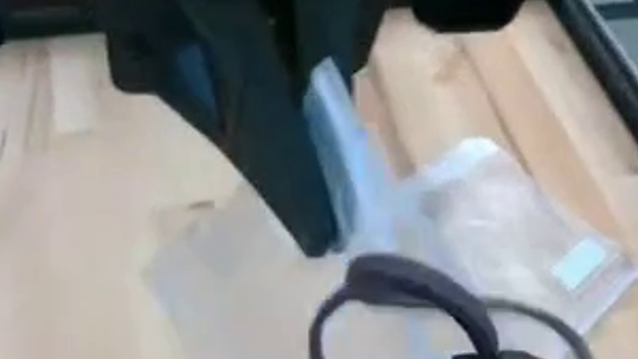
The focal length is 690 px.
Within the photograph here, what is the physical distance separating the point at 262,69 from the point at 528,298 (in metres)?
0.311

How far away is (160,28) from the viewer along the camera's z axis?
0.172 metres

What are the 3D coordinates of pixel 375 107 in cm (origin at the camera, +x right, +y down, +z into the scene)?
(4.3, -5.3, 51.8)

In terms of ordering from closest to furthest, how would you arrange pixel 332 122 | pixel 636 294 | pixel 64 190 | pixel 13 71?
1. pixel 332 122
2. pixel 636 294
3. pixel 64 190
4. pixel 13 71

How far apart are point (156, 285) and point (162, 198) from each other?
6.5 cm

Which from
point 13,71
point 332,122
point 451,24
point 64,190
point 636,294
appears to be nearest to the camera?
point 332,122

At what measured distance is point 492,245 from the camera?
0.439m

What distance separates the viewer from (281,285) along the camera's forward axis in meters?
0.415

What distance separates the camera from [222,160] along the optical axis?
47.8cm

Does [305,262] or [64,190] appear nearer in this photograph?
[305,262]

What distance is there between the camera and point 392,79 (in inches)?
21.16

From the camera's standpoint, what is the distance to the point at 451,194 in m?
0.466

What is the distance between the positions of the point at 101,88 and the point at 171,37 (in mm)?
362

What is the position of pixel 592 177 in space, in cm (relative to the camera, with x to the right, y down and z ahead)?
(19.9, -0.3, 48.2)

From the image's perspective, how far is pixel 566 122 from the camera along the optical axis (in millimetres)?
517

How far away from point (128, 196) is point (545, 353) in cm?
27.6

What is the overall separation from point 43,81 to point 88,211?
0.399ft

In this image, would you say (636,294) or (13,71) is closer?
(636,294)

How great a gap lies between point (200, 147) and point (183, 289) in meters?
0.112

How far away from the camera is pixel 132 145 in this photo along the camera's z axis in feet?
1.587

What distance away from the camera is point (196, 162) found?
476 mm

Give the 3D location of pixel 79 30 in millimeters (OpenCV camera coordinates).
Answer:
(-173, -107, 553)

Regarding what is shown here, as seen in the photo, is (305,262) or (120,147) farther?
(120,147)
